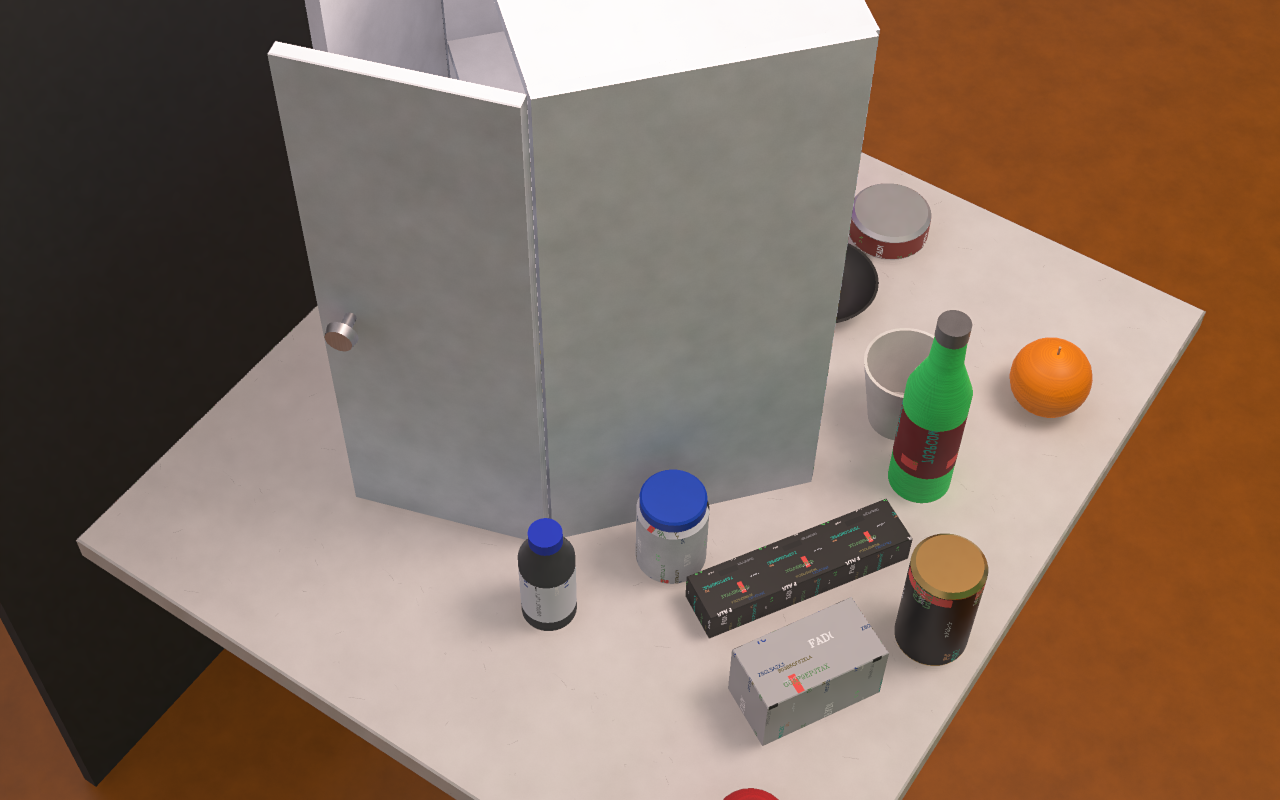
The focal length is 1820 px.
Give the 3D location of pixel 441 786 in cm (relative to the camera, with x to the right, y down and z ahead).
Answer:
(-17.1, 33.3, 157.1)

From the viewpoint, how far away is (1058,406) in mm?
1750

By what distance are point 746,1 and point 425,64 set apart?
17.67 inches

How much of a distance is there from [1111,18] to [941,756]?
1515 mm

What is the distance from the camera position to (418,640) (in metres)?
1.634

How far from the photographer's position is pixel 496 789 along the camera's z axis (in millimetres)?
1548

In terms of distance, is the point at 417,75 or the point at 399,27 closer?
the point at 417,75

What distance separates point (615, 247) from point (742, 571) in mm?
378

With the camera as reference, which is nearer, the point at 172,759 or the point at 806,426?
the point at 806,426

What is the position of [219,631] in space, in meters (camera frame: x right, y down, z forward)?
(-0.378, 0.208, 1.639)

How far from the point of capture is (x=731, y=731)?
1583 mm

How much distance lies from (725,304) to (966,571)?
30.7cm

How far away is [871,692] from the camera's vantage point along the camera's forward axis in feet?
5.245

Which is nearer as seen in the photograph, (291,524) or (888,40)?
(291,524)

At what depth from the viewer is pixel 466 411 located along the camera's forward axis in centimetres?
156.0

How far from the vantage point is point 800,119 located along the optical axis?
4.417 feet

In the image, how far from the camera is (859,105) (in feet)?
4.435

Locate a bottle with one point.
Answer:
(547, 576)
